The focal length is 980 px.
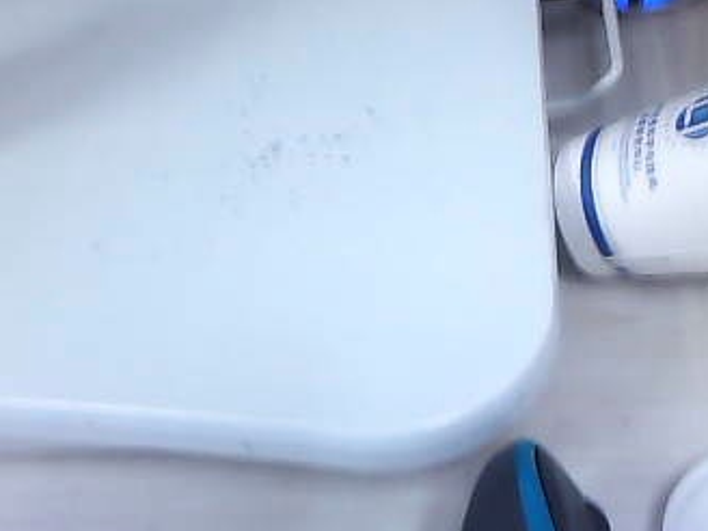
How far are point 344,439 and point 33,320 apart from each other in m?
0.110

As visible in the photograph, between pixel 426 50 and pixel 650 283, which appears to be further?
pixel 426 50

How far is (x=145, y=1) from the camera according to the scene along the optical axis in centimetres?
44.8

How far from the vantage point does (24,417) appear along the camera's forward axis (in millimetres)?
293

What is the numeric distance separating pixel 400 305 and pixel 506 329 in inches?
1.31

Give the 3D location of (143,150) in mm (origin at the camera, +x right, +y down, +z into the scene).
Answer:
(-76, -42, 367)

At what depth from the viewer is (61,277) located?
325 millimetres

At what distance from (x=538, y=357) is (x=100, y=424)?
12.4 centimetres

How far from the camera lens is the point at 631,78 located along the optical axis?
1.445ft

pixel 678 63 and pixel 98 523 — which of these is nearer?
pixel 98 523

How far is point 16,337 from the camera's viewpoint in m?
0.309

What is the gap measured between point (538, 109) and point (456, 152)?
0.037 meters

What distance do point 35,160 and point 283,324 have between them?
0.443 feet

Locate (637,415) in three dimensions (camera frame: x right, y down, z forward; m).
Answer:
(0.093, 0.049, 0.316)

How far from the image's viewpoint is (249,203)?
0.336 m

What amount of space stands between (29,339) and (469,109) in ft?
0.546

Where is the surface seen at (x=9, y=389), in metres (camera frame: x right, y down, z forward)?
(-0.098, 0.035, 0.295)

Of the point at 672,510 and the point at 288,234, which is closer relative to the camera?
the point at 672,510

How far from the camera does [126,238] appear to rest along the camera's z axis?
334mm

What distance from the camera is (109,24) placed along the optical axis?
436 millimetres

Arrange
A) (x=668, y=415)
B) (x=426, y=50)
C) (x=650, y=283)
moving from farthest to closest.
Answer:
(x=426, y=50), (x=650, y=283), (x=668, y=415)

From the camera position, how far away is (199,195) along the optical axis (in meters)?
0.343

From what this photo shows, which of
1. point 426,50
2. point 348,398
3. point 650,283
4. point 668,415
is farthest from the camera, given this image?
point 426,50
